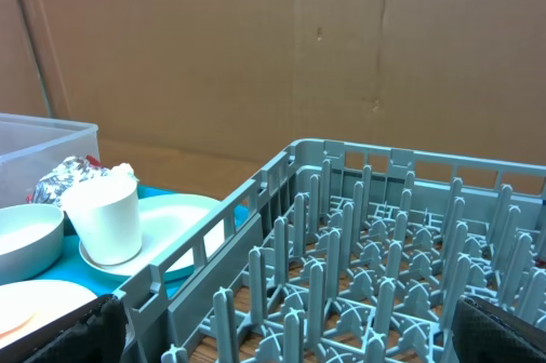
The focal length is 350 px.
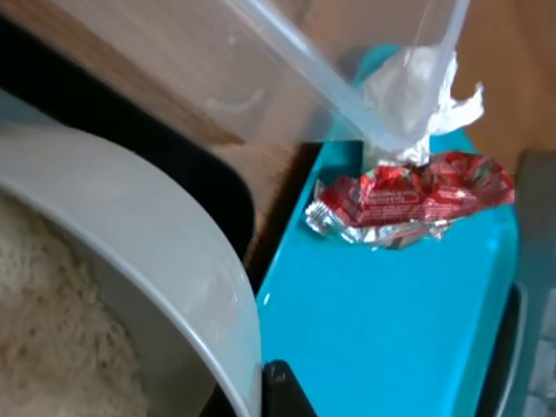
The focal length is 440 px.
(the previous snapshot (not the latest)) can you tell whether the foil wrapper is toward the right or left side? left
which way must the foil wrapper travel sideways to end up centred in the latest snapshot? left
